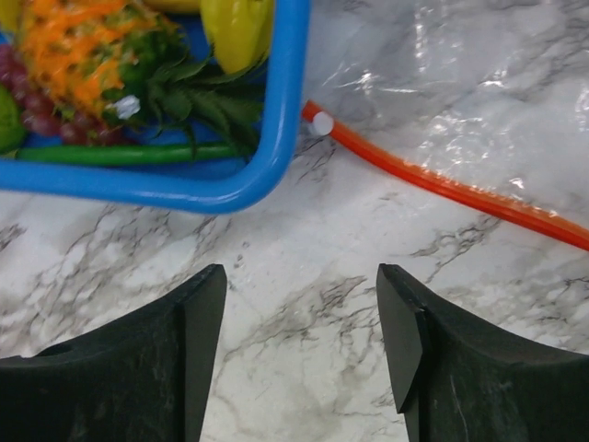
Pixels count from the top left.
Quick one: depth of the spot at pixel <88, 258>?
36.1 centimetres
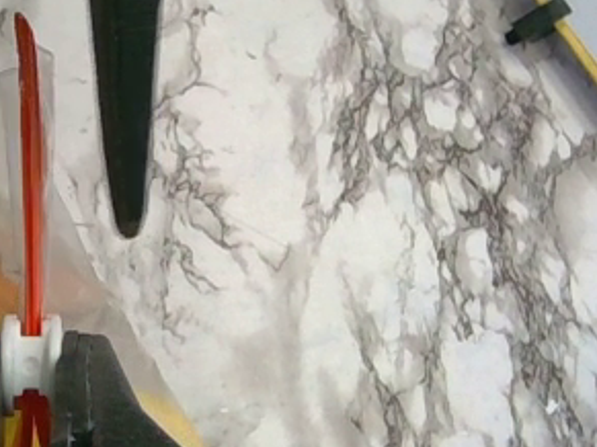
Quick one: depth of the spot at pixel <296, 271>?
45.9 centimetres
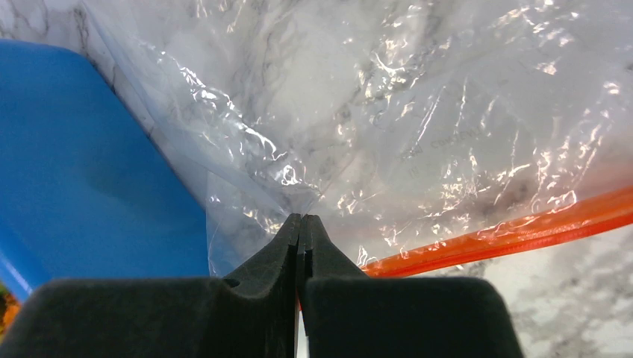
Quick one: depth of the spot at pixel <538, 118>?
15.3 centimetres
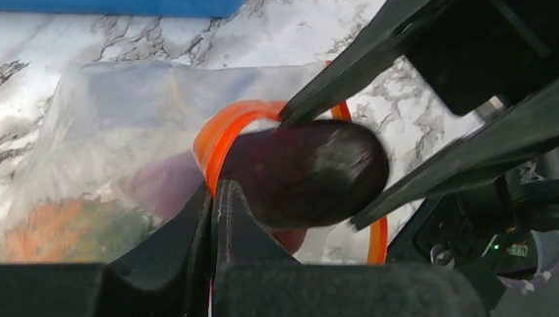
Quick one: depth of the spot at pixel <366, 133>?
15.7 centimetres
